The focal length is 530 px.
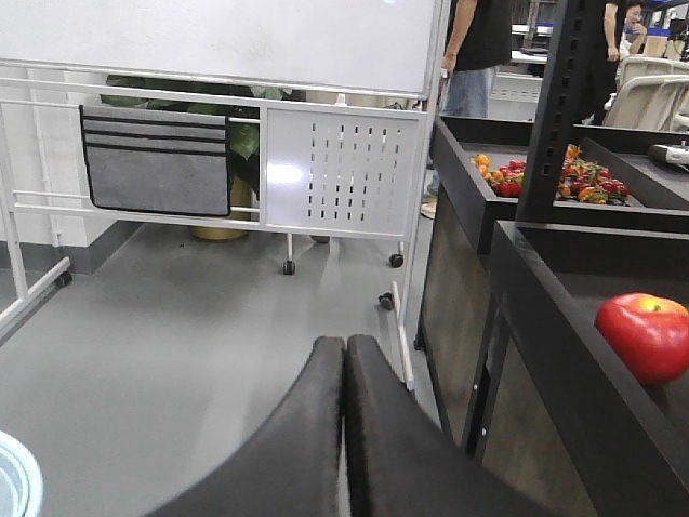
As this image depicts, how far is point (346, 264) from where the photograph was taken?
2.330 metres

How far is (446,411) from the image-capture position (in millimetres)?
1352

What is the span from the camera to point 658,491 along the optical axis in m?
0.402

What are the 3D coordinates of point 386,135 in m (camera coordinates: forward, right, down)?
(1.464, 0.116, -0.338)

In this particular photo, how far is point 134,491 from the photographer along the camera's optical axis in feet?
3.979

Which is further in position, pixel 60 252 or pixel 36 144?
pixel 60 252

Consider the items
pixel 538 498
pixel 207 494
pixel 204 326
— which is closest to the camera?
pixel 207 494

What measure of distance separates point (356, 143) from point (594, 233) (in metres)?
0.806

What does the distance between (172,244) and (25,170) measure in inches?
26.59

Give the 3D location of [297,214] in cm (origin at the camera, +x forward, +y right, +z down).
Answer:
(158.1, -13.8, -13.0)

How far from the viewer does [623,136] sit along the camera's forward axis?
1.513 m

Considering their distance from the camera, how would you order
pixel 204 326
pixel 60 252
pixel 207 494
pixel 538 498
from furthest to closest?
pixel 60 252 > pixel 204 326 > pixel 538 498 > pixel 207 494

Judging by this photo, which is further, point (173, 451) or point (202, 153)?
point (202, 153)

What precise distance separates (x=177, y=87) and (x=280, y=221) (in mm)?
532

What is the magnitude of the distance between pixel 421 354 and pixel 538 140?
3.528 ft

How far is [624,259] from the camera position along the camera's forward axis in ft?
2.672

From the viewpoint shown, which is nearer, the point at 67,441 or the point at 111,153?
the point at 67,441

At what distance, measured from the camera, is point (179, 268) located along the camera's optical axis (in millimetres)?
2170

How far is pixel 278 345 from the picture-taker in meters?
1.743

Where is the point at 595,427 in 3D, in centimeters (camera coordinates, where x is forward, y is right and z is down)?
(50.0, 23.0, 15.5)

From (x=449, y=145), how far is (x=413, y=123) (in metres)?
0.250

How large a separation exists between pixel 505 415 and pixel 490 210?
0.334 meters

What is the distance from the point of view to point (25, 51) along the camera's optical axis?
1398 mm
